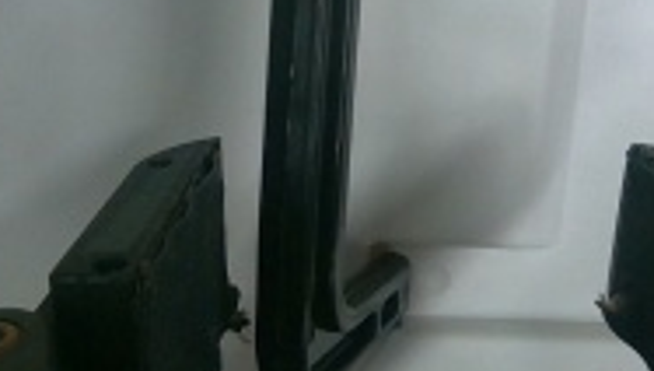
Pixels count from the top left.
**The surface at [292, 145] is how far from the camera?**
roughly 0.081 metres

**How far does the surface at [487, 288] lie from the point of view of this shot?**
roughly 0.137 metres

**Which is at a greater distance from the camera, the surface at [173, 68] or the surface at [631, 208]?**
the surface at [173, 68]

